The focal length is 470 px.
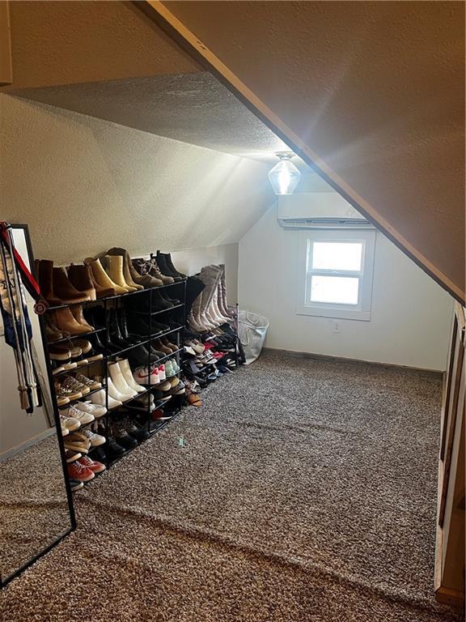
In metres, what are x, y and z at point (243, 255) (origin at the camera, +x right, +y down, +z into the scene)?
(0.11, -0.59, 5.01)

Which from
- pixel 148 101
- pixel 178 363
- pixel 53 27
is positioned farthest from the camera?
pixel 178 363

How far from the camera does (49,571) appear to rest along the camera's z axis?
1958 mm

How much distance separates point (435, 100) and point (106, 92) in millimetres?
1058

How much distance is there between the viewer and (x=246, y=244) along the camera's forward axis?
195 inches

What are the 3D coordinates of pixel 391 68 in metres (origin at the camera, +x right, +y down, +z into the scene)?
(0.31, -0.47, 0.90)

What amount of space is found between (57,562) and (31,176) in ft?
5.42

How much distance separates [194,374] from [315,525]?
1.83 meters

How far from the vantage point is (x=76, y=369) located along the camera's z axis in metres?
2.83

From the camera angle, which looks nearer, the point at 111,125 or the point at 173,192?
the point at 111,125

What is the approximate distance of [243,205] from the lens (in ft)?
13.6

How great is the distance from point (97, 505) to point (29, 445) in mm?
480

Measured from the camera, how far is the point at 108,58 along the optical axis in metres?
1.31

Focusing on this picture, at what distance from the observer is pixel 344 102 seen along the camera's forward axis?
1.01 meters

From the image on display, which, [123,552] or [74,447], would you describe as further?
[74,447]

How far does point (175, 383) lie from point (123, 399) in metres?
0.58

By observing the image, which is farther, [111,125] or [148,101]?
[111,125]

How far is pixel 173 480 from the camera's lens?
103 inches

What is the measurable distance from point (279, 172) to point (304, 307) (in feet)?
6.18

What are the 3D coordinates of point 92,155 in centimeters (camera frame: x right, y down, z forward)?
(-65, -72, 217)

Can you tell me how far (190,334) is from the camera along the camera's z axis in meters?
3.83

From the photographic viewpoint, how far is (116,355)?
3.03 meters

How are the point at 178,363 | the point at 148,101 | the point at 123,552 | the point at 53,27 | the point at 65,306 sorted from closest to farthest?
the point at 53,27 → the point at 148,101 → the point at 123,552 → the point at 65,306 → the point at 178,363
